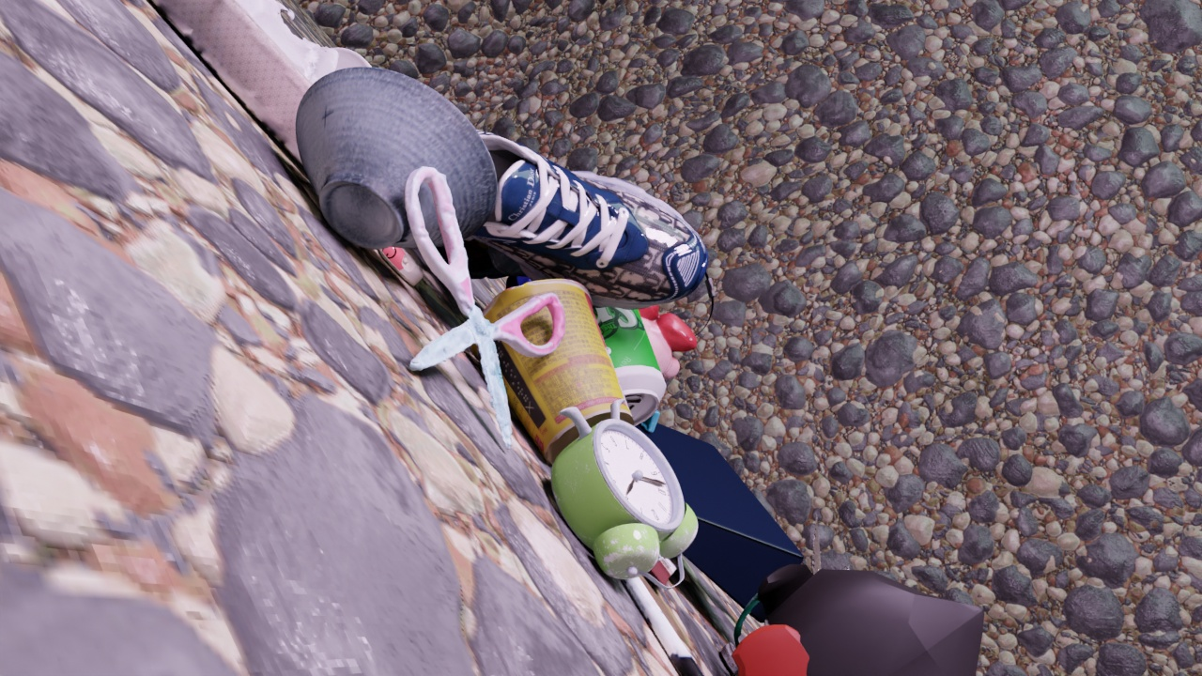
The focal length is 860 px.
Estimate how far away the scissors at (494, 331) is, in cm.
51.7
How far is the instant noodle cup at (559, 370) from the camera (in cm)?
62.6
